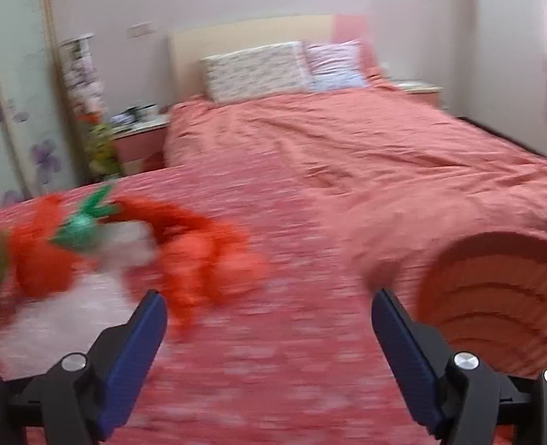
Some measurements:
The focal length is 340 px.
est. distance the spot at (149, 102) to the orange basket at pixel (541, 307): 254.7 cm
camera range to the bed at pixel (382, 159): 115.1 cm
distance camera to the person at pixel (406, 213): person not found
